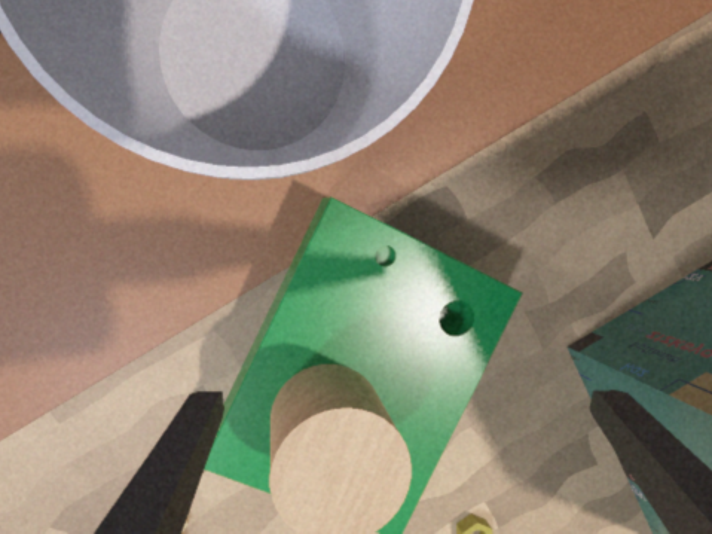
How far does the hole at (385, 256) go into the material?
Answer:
0.004 m
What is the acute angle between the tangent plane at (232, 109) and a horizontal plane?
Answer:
0°
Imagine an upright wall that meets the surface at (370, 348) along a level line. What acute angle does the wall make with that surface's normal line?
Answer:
0°
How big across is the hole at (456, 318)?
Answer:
0.012 m
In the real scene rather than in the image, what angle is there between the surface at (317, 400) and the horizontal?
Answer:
90°
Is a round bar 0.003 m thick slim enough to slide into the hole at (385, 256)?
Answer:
yes
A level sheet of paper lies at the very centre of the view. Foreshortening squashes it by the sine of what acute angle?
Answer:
78°
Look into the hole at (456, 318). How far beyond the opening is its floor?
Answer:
0.013 m
